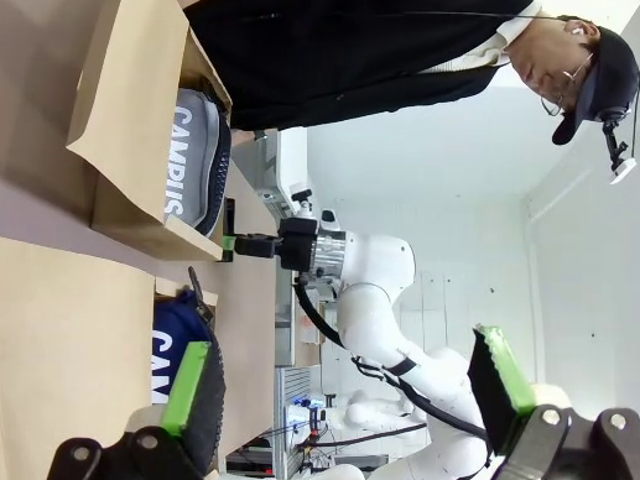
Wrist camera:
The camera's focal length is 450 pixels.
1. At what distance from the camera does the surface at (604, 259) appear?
2.54 m.
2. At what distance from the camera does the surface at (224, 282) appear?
0.82 m.
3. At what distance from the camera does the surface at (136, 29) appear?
0.29 m.
